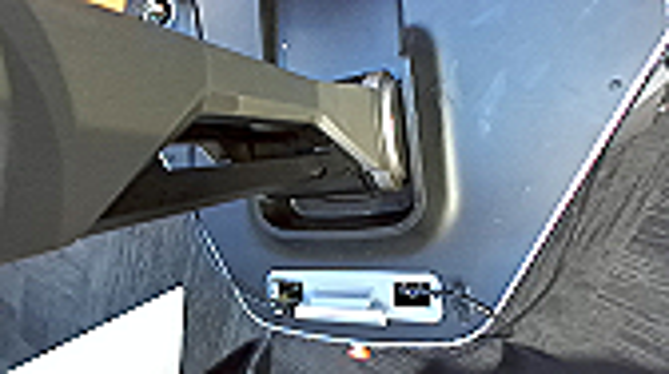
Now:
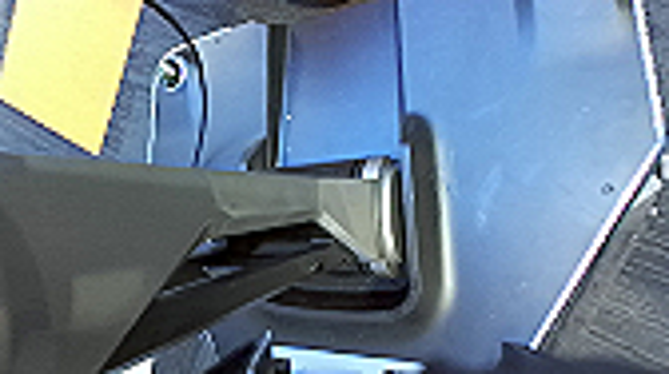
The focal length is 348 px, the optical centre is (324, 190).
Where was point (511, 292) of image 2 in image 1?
[515, 197]
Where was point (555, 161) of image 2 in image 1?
[560, 61]
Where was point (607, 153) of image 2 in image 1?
[614, 47]
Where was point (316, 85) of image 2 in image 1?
[311, 9]
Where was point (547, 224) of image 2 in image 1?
[551, 127]
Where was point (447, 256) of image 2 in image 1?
[451, 168]
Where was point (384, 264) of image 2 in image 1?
[388, 176]
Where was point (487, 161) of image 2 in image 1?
[490, 68]
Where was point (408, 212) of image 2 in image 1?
[411, 125]
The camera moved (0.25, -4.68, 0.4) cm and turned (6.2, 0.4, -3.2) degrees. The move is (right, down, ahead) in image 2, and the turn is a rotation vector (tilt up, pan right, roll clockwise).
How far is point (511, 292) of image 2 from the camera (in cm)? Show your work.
In image 1: (515, 197)
Lens distortion: small
Without the rotation = (515, 197) rotated by (-6.2, -0.4, 3.2) degrees = (512, 245)
Parallax in y = 245 - 292 = -47 px
Pixels from centre = 245 - 190 = 55 px
Depth = (focal length · move down - pixels from centre · move ahead) / parallax = (348 · (-4.68) - 55 · 0.4) / (-47) = (-1628.64 - 22) / (-47) = -1650.64 / (-47) = 35.1 cm
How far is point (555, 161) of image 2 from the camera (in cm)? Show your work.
In image 1: (560, 61)
Lens distortion: small
Without the rotation = (560, 61) rotated by (-6.2, -0.4, 3.2) degrees = (555, 115)
Parallax in y = 115 - 161 = -46 px
Pixels from centre = 115 - 190 = -75 px
Depth = (focal length · move down - pixels from centre · move ahead) / parallax = (348 · (-4.68) - (-75) · 0.4) / (-46) = (-1628.64 - (-30)) / (-46) = -1598.64 / (-46) = 34.8 cm
